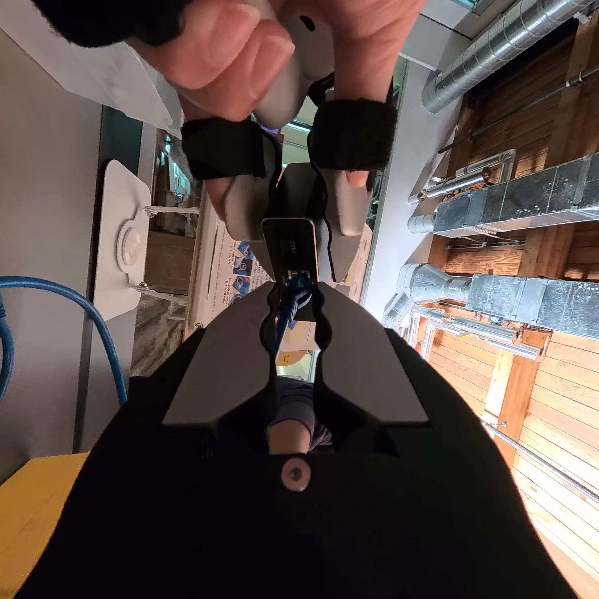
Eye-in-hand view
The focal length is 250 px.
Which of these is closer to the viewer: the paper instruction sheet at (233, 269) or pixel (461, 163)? Of the two, the paper instruction sheet at (233, 269) and pixel (461, 163), the one nearest the camera is the paper instruction sheet at (233, 269).
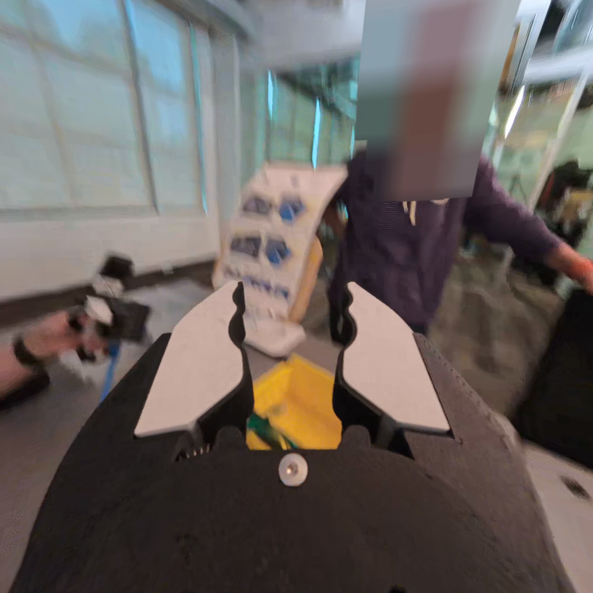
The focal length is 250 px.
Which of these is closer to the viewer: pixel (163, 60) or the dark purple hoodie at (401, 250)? Of the two, pixel (163, 60) and the dark purple hoodie at (401, 250), the one nearest the camera is the dark purple hoodie at (401, 250).
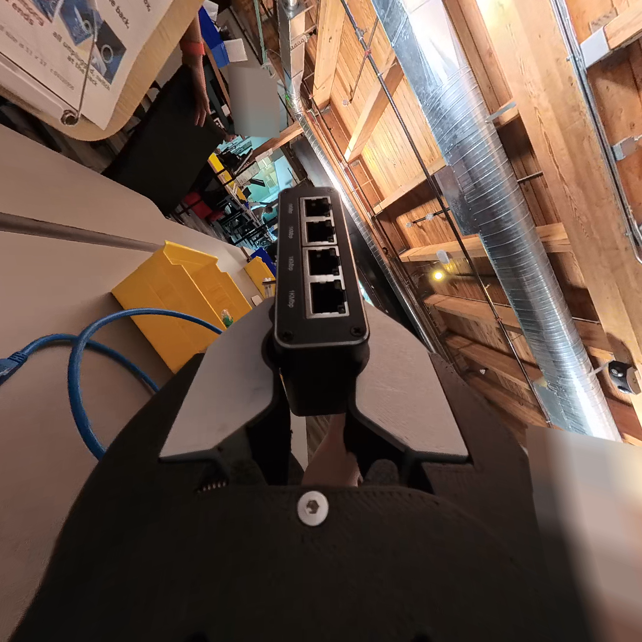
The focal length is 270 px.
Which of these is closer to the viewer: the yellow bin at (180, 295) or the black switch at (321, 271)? Of the two, the yellow bin at (180, 295) and the black switch at (321, 271), the one nearest the camera is the black switch.
